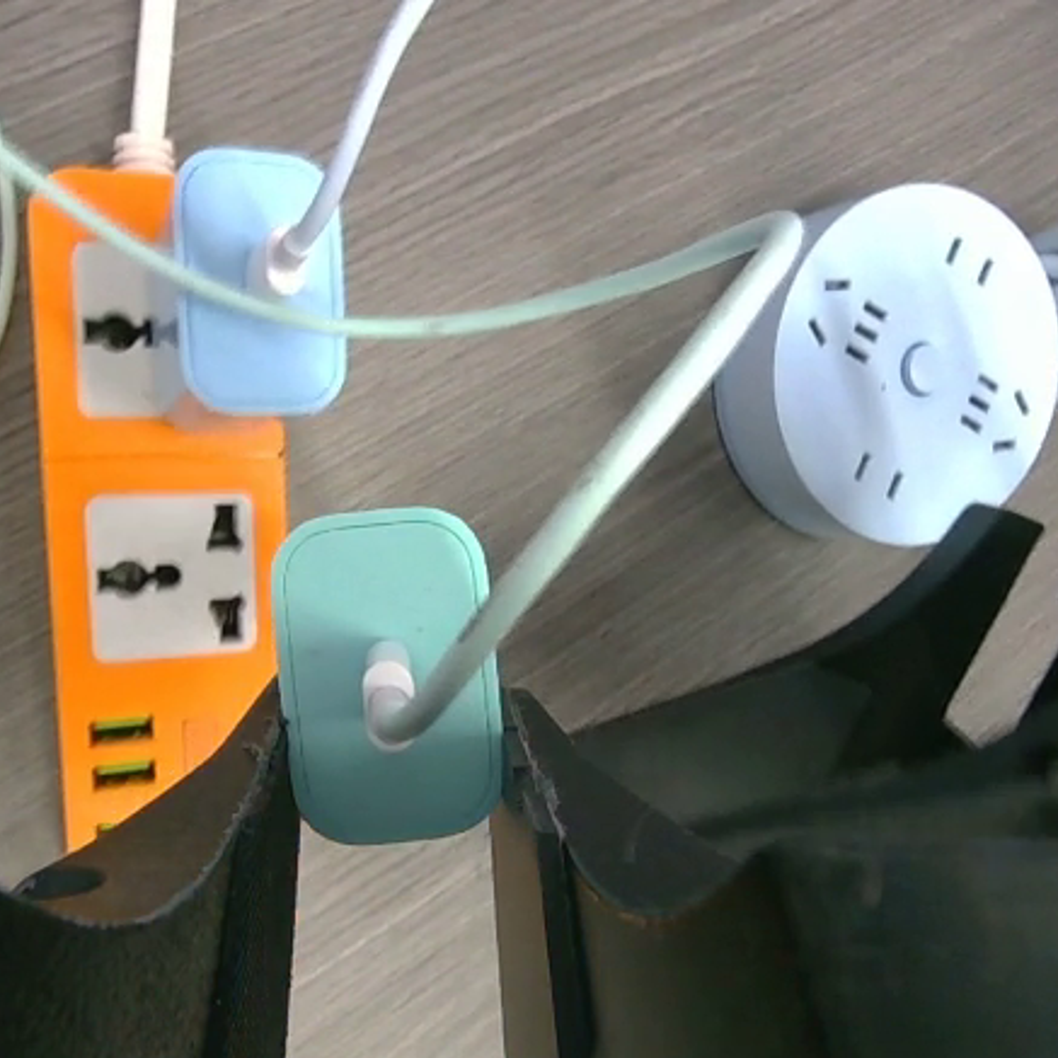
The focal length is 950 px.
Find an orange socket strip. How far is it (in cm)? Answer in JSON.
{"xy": [165, 519], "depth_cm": 19.4}
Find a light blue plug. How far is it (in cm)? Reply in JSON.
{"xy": [245, 364], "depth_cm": 15.4}
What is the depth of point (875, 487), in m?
0.265
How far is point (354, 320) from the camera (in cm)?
22.6
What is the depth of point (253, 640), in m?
0.204
